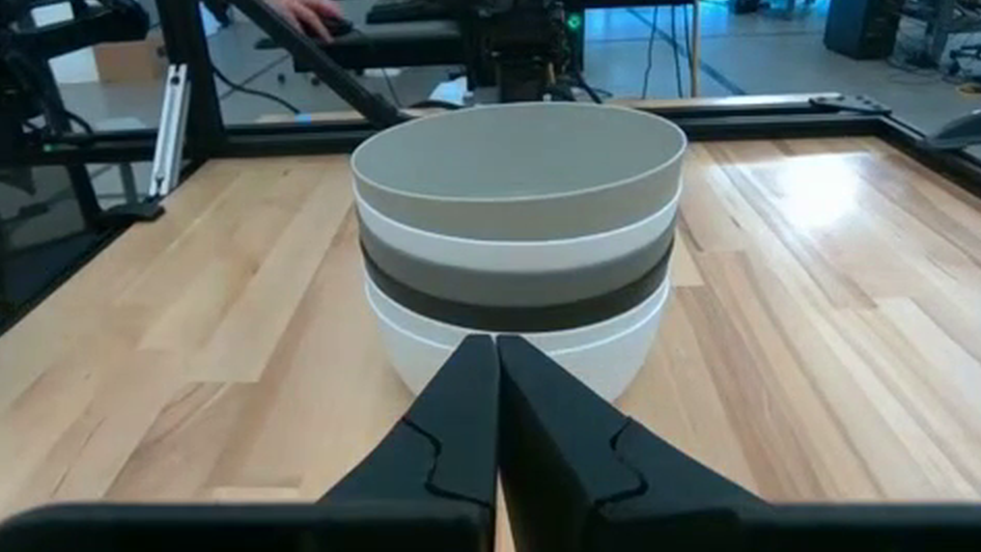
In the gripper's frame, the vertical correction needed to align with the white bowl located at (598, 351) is 0.089 meters down.
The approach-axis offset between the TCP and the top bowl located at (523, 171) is 0.286 meters.
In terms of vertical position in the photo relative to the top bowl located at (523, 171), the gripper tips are further down.
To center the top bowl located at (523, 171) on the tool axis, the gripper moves 0.037 meters right and 0.042 meters down.
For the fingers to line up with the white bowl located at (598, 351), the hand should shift 0.057 meters right.
